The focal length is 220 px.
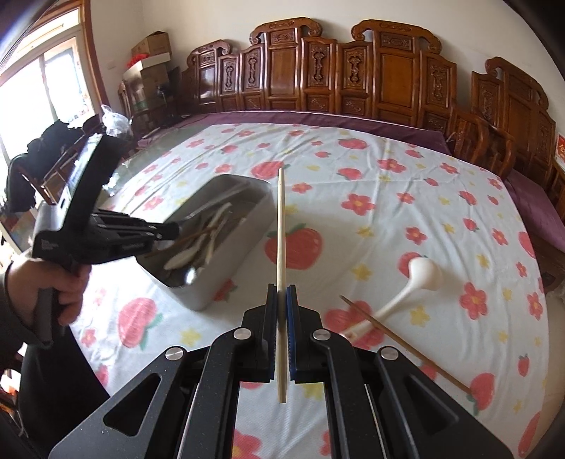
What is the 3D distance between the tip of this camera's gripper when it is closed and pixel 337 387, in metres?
0.08

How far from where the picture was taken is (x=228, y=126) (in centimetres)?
73.5

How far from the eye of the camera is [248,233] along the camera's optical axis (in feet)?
0.93

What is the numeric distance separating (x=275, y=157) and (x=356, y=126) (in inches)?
25.88

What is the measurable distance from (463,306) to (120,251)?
375 millimetres

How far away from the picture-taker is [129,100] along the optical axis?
126.1cm

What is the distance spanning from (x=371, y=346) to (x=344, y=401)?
0.600ft

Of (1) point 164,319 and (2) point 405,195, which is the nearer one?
(1) point 164,319

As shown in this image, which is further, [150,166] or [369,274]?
[150,166]

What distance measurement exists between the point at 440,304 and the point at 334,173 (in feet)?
1.03

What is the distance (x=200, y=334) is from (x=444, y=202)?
0.46 metres

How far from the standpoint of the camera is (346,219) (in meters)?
0.33

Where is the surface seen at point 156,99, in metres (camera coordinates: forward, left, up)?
(1.395, 1.097, 1.222)

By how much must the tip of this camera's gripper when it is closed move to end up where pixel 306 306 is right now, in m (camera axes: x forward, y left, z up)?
(0.107, -0.027, -0.040)

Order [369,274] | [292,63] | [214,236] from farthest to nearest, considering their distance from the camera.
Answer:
[292,63], [214,236], [369,274]

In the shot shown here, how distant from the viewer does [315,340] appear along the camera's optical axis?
0.07 m

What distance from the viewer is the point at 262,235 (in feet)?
1.04

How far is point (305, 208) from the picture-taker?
1.153 ft

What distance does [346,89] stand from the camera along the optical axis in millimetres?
987

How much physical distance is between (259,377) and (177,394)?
0.03 m

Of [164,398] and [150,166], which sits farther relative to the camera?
[150,166]

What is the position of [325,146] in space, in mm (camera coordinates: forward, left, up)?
(513, -112, 235)

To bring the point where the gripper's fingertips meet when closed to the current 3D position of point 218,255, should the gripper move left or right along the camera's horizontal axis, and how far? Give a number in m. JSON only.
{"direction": "left", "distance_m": 0.072}

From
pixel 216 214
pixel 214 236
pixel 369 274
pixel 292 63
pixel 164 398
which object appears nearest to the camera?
pixel 164 398

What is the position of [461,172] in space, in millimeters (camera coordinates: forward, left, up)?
(402, -468, 171)

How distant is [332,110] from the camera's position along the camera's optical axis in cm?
110.2

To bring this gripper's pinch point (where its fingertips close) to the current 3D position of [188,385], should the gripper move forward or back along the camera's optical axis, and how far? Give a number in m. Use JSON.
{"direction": "back", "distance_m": 0.074}
